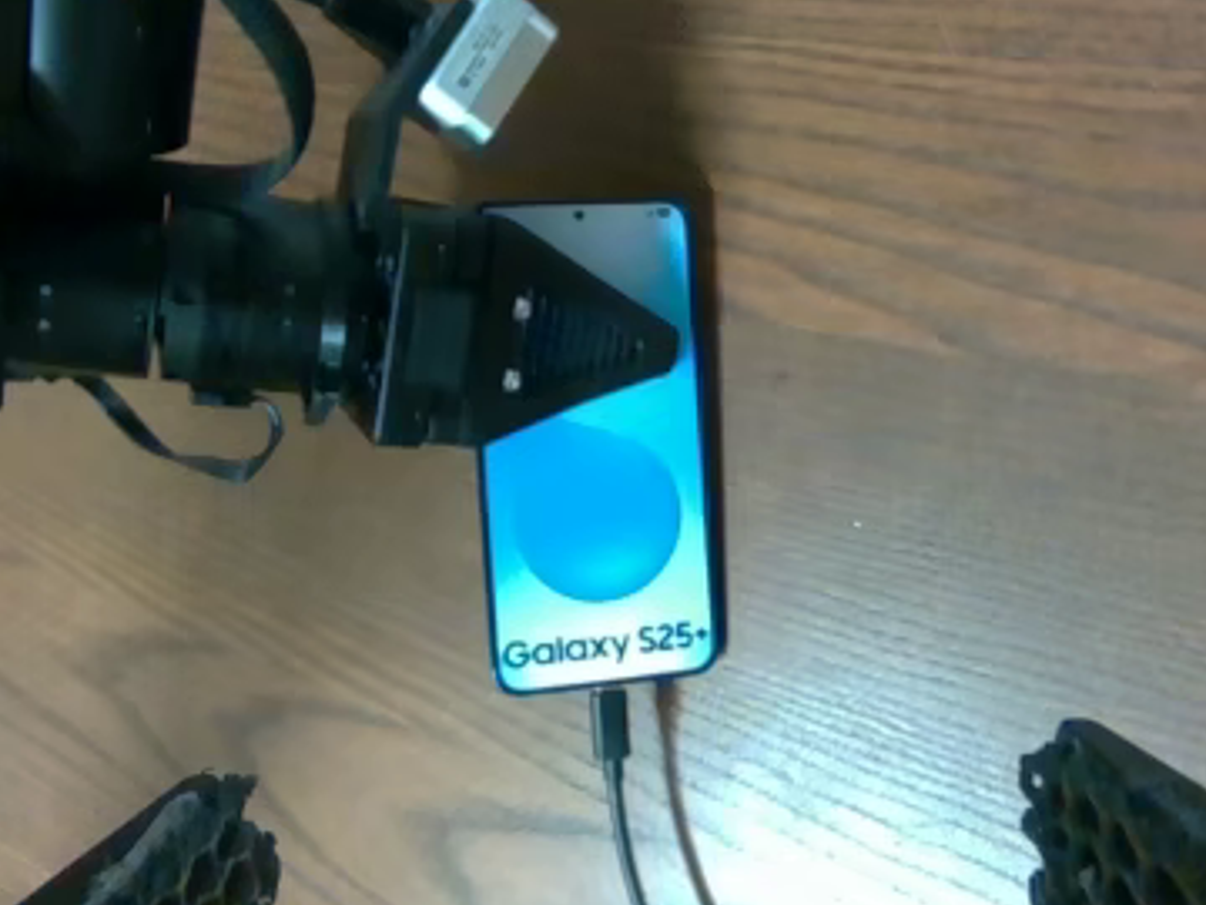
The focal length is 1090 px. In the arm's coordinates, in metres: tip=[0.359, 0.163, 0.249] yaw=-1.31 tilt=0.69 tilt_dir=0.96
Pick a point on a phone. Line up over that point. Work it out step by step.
Phone: at (604, 477)
Spot straight below the gripper: (1021, 623)
Error right in the image ≈ -0.126 m
Error up in the image ≈ 0.044 m
Image right, in the arm's axes = (cos(yaw), sin(yaw)) = (cos(-1.31), sin(-1.31)) = (0.258, -0.966)
Image up, in the arm's axes = (-sin(yaw), cos(yaw)) = (0.966, 0.258)
Move = error right × image right + error up × image up = -0.126 × (0.258, -0.966) + 0.044 × (0.966, 0.258) = (0.010, 0.133) m
New position = tip + move = (0.359, 0.163) + (0.010, 0.133) = (0.369, 0.296) m
Distance to move = √(0.010² + 0.133²) = 0.133 m
Lined up before the move (within 0.02 m)? 0.133 ≥ 0.02, so no
